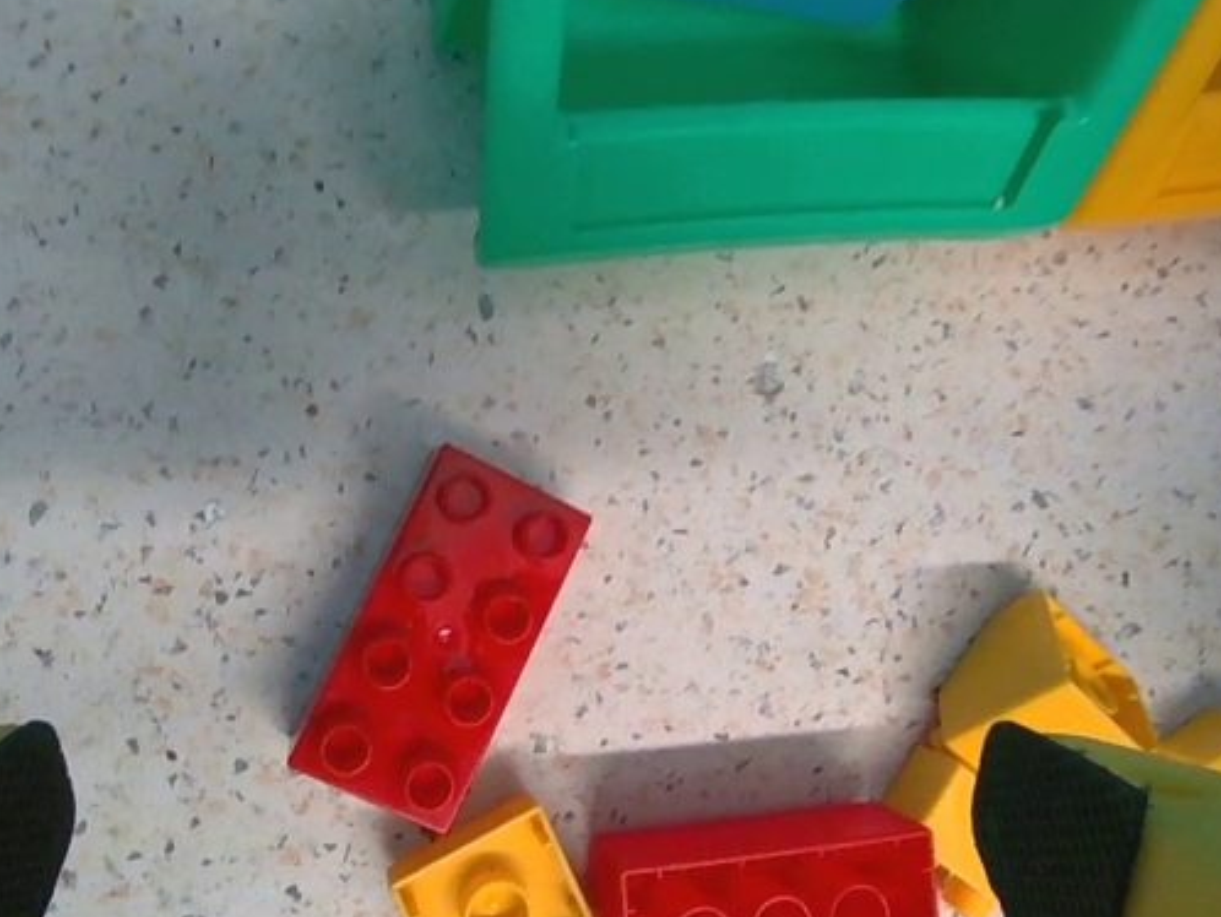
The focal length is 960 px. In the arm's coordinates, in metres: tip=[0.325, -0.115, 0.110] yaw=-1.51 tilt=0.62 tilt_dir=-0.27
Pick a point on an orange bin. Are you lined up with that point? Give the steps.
Orange bin: at (1205, 148)
Spot straight below the gripper: (423, 668)
Offset right in the picture ≈ 0.151 m
Offset up in the picture ≈ 0.101 m
Picture right, in the arm's axes = (cos(yaw), sin(yaw)) = (cos(-1.51), sin(-1.51)) = (0.061, -0.998)
Picture up, in the arm's axes = (-sin(yaw), cos(yaw)) = (0.998, 0.061)
Move = offset right × picture right + offset up × picture up = 0.151 × (0.061, -0.998) + 0.101 × (0.998, 0.061) = (0.110, -0.145) m
Goal = tip + move = (0.325, -0.115) + (0.110, -0.145) = (0.435, -0.260) m
Distance to move = √(0.110² + (-0.145)²) = 0.182 m
Lined up (within 0.02 m)? 0.182 ≥ 0.02, so no
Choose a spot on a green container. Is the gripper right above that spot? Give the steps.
Green container: at (660, 123)
Spot straight below the gripper: (423, 668)
Offset right in the picture ≈ 0.036 m
Offset up in the picture ≈ 0.093 m
Picture right, in the arm's axes = (cos(yaw), sin(yaw)) = (cos(-1.51), sin(-1.51)) = (0.061, -0.998)
Picture up, in the arm's axes = (-sin(yaw), cos(yaw)) = (0.998, 0.061)
Move = offset right × picture right + offset up × picture up = 0.036 × (0.061, -0.998) + 0.093 × (0.998, 0.061) = (0.095, -0.030) m
Goal = tip + move = (0.325, -0.115) + (0.095, -0.030) = (0.420, -0.145) m
Distance to move = √(0.095² + (-0.030)²) = 0.100 m
Lined up (within 0.02 m)? 0.100 ≥ 0.02, so no
